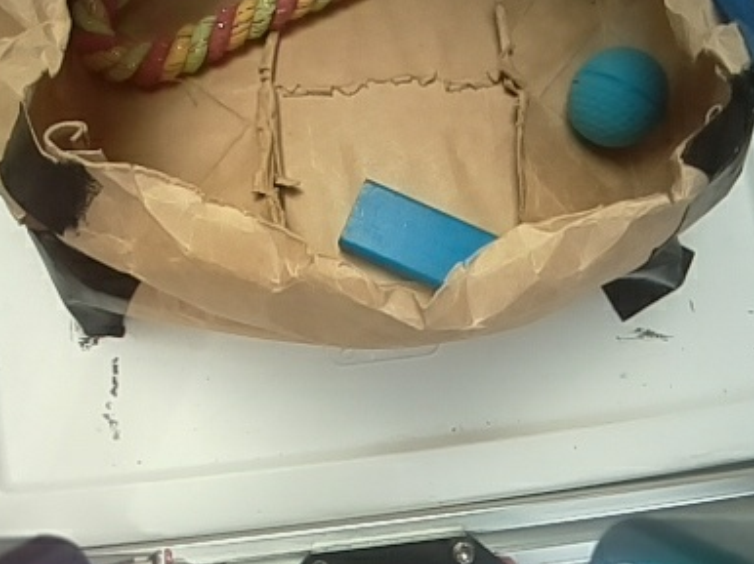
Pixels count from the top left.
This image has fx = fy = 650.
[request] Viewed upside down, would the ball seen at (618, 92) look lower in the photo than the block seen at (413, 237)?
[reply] Yes
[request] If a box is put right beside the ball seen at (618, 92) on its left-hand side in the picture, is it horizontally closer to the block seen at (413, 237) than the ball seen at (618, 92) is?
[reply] Yes
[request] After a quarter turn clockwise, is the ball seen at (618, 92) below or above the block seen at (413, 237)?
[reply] Below
